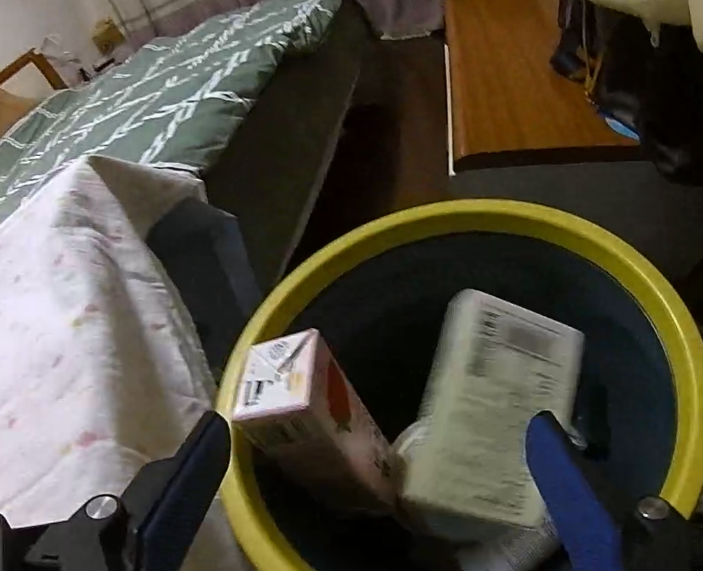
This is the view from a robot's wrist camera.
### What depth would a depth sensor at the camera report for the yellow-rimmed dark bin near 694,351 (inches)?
The yellow-rimmed dark bin near 694,351 is at a depth of 6 inches.

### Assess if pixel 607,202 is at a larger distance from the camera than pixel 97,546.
yep

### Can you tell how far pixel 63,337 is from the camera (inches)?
Pixel 63,337 has a depth from the camera of 8 inches.

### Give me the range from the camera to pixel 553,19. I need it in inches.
The estimated depth of pixel 553,19 from the camera is 31 inches.

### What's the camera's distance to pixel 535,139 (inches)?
Along the camera's viewing axis, pixel 535,139 is 20 inches out.

